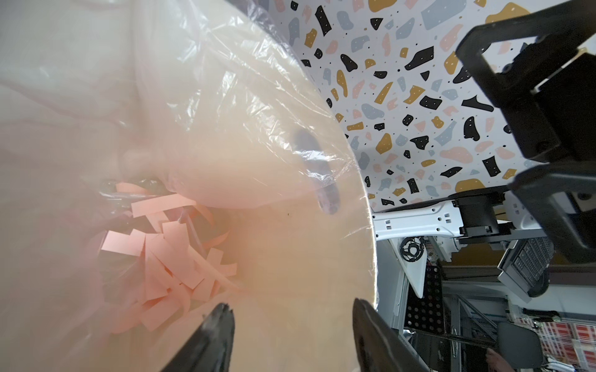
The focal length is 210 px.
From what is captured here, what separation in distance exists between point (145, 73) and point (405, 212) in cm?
43.5

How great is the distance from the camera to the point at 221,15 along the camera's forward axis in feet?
0.412

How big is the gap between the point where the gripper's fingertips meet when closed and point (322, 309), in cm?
10.4

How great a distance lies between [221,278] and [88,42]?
241 mm

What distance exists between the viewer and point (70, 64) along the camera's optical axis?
113 mm

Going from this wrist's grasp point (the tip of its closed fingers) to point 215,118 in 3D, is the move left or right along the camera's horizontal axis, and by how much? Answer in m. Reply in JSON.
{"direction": "left", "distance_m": 0.060}

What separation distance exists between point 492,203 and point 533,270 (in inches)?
15.76

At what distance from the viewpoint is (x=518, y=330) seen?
1642 mm

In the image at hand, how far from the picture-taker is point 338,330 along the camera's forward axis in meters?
0.166

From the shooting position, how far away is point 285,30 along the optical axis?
55.1cm

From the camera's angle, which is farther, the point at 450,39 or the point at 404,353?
the point at 450,39

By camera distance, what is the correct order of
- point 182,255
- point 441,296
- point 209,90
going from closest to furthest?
point 209,90 → point 182,255 → point 441,296

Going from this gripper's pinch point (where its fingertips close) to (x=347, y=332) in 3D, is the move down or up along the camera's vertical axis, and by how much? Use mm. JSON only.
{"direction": "down", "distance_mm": 50}

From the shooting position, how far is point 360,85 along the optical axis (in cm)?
55.9

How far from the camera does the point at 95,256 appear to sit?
0.637 ft

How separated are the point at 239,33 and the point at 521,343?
8.505ft

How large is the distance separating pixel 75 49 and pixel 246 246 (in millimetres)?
232

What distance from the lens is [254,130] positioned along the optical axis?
0.169m

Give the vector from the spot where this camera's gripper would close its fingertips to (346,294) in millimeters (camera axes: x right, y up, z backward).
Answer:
(44, -30, -82)

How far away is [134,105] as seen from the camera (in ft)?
0.545

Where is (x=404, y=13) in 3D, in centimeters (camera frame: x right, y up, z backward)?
(23.5, 35.9, -44.3)

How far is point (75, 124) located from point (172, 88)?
0.079 m

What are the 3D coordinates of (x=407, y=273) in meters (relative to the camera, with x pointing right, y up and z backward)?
(0.440, -0.290, -0.809)

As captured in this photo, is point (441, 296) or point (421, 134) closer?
point (421, 134)

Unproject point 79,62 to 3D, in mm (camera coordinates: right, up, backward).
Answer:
(-118, 68, -115)

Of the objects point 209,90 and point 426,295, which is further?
point 426,295

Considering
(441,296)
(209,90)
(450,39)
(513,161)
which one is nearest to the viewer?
(209,90)
